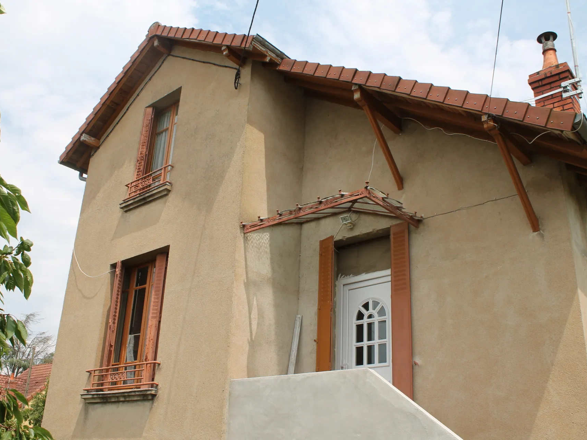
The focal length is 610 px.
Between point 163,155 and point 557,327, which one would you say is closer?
point 557,327

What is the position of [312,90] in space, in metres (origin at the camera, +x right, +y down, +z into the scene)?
(0.29, -1.98, 9.31)

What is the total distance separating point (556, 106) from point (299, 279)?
12.7 feet

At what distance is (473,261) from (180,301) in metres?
3.86

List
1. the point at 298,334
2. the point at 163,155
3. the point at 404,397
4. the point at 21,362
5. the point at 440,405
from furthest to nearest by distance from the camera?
1. the point at 21,362
2. the point at 163,155
3. the point at 298,334
4. the point at 440,405
5. the point at 404,397

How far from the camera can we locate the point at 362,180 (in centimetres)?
829

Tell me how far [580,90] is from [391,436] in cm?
408

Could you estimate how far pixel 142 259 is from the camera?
9414 millimetres

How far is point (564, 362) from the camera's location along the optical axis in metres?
5.82

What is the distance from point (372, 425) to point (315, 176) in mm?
4214

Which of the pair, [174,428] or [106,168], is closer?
[174,428]

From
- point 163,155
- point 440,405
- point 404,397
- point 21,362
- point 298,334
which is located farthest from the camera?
point 21,362

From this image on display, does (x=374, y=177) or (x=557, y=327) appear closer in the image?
(x=557, y=327)

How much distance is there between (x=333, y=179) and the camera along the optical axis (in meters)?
8.66

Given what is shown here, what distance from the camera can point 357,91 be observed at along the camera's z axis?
7324 mm

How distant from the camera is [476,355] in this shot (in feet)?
21.0

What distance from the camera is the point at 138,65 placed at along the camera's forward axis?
10.9 meters

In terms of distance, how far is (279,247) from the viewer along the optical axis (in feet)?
27.2

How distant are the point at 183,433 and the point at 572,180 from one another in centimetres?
530

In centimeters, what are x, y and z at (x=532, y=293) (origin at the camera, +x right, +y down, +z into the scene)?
(243, 75, 625)

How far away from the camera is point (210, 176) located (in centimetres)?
868

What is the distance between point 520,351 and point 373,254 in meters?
2.43

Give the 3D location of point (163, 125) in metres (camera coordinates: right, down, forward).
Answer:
(-2.26, -1.64, 10.56)
